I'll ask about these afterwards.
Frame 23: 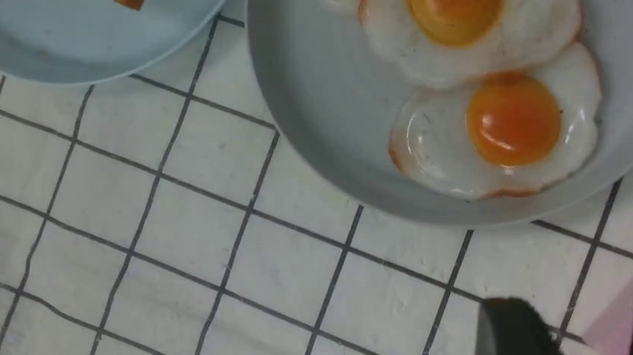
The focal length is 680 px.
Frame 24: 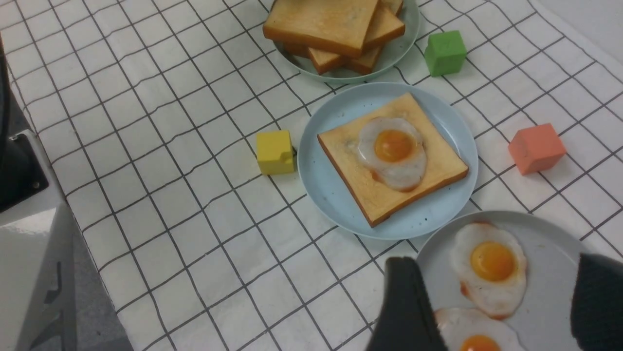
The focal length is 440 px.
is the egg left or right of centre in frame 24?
Right.
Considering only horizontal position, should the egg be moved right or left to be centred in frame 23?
Left.
